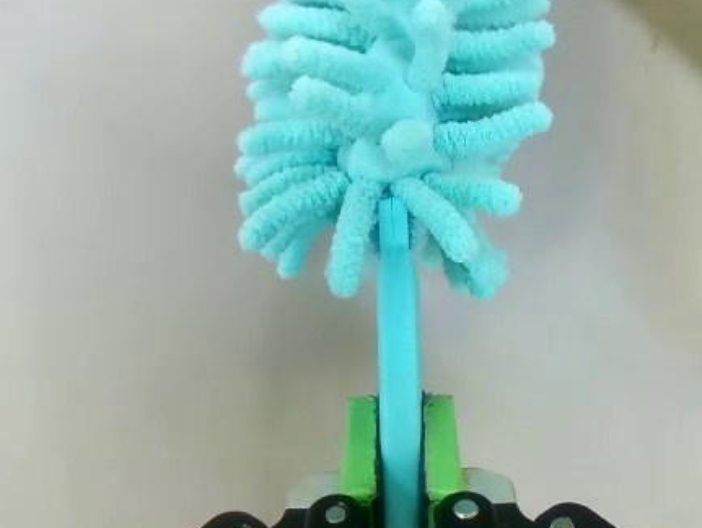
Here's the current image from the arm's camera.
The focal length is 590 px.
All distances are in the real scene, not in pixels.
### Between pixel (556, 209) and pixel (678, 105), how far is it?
Approx. 7.9 cm

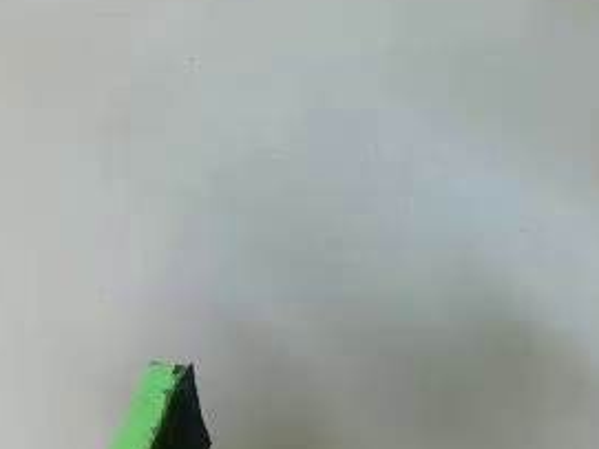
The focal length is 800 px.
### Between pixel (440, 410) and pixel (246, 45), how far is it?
Approx. 12.7 cm

